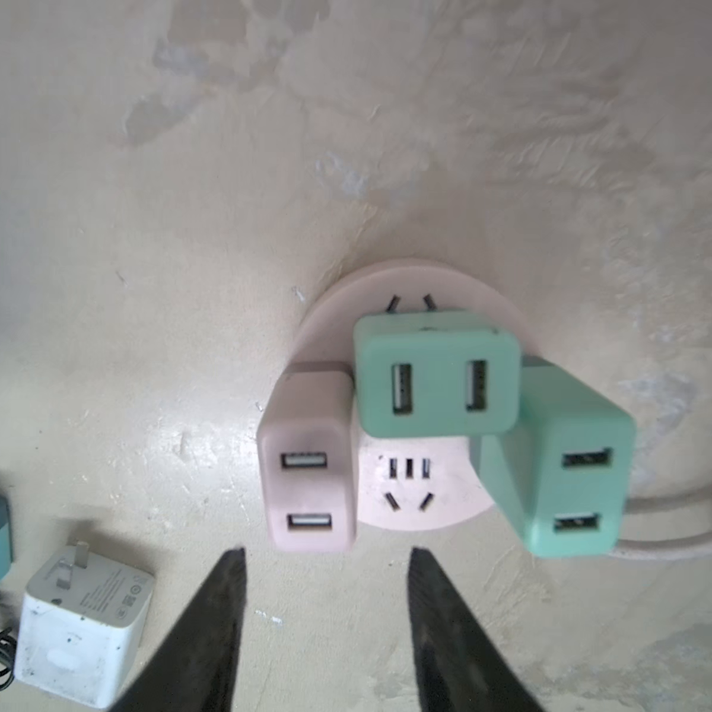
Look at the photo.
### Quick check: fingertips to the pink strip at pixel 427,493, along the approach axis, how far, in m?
0.058

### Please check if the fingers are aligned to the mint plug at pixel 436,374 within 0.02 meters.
No

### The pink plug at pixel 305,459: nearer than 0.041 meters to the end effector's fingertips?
Yes

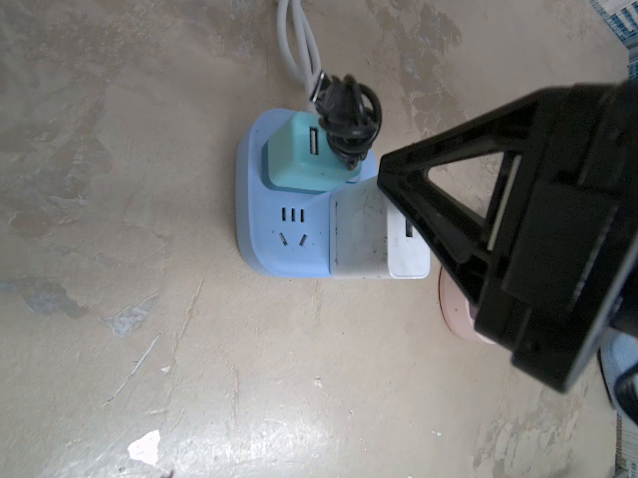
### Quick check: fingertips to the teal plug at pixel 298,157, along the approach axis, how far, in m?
0.107

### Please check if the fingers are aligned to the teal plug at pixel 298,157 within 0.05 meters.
No

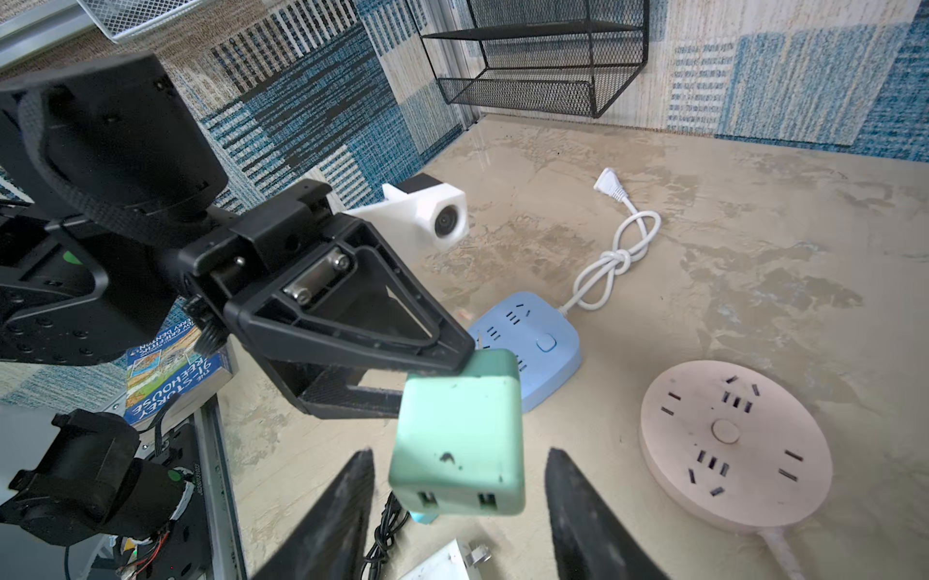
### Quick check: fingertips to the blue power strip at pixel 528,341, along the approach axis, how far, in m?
0.195

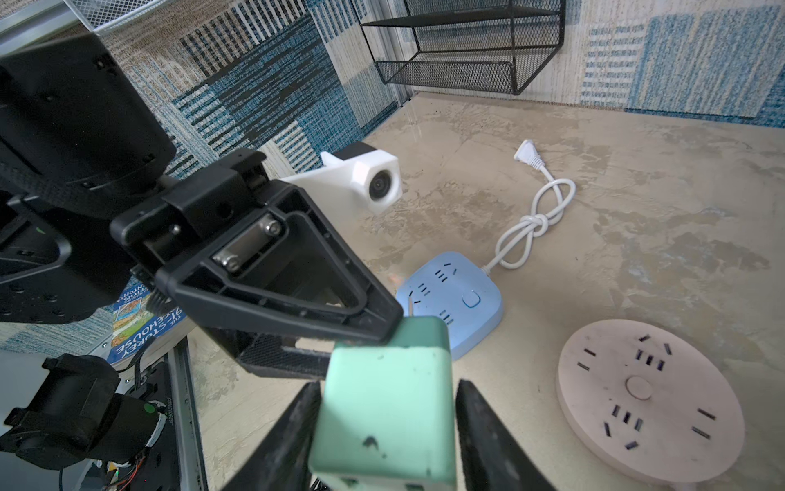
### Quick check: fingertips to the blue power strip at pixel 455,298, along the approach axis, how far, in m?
0.176

